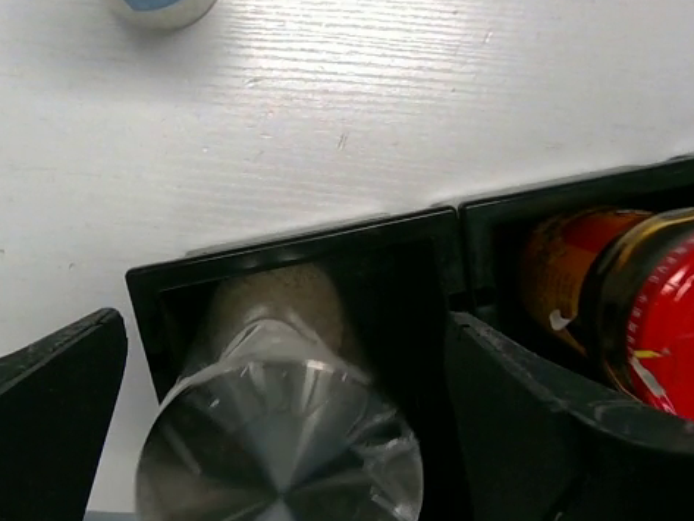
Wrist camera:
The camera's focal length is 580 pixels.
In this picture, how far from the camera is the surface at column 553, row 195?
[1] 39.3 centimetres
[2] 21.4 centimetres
2
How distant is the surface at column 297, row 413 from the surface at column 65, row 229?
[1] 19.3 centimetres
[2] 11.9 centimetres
1
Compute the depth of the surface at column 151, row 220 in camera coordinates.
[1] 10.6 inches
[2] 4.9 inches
1
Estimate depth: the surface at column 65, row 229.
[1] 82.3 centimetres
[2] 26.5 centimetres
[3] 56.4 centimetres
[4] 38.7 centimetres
2
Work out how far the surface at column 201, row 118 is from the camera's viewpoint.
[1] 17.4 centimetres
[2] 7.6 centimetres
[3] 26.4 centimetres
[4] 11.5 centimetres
3
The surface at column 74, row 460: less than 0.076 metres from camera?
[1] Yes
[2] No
2
